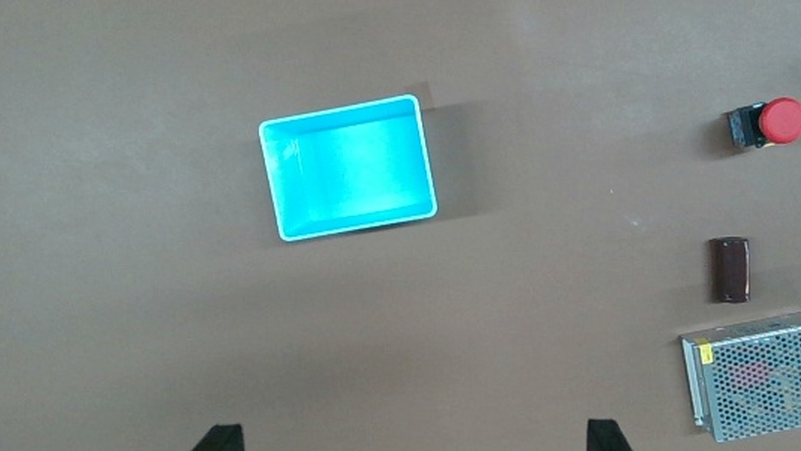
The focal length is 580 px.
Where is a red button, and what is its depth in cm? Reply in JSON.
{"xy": [785, 119], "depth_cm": 48.4}
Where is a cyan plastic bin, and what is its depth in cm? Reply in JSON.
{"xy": [349, 168], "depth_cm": 57.9}
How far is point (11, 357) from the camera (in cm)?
61.3
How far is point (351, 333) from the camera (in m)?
0.595
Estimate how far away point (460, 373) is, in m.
0.594
